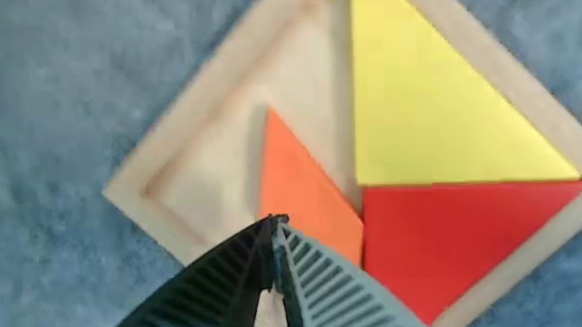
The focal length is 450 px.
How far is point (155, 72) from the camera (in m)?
0.15
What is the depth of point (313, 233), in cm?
15.5
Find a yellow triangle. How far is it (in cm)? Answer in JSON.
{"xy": [433, 124], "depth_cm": 14.1}
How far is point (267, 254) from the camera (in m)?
0.12
